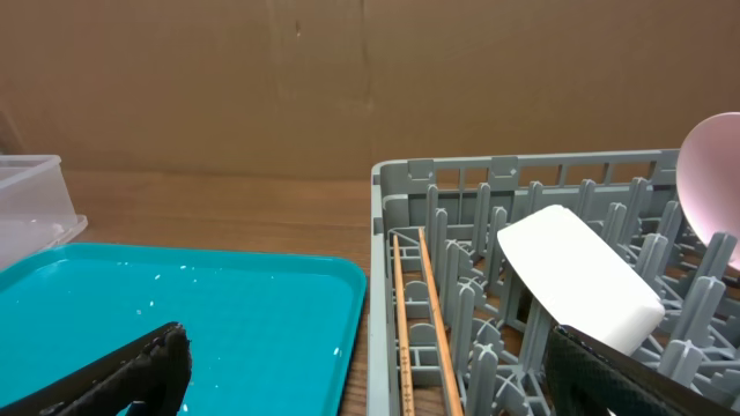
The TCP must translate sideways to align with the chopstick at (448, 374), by 0.05 m right.
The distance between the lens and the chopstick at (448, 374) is 0.25 m.
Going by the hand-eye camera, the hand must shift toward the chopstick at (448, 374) down.
